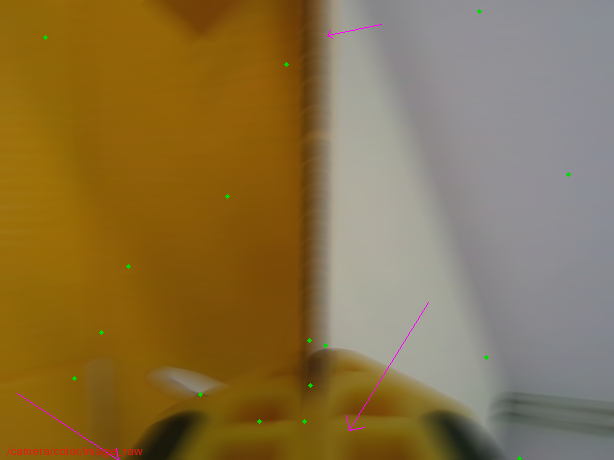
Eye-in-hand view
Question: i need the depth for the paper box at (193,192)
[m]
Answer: ~0.133 m

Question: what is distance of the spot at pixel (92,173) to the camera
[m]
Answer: ~0.151 m

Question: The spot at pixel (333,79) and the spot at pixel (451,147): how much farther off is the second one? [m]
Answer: ~0.100 m

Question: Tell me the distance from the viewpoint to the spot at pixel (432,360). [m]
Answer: ~0.424 m

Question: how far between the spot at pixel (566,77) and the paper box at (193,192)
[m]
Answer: ~0.418 m

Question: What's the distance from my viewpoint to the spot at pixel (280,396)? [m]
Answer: ~0.071 m

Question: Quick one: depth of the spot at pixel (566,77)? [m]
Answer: ~0.380 m

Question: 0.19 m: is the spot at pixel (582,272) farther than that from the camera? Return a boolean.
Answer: True

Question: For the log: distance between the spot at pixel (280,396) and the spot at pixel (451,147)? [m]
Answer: ~0.459 m

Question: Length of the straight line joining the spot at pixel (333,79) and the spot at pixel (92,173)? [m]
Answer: ~0.275 m

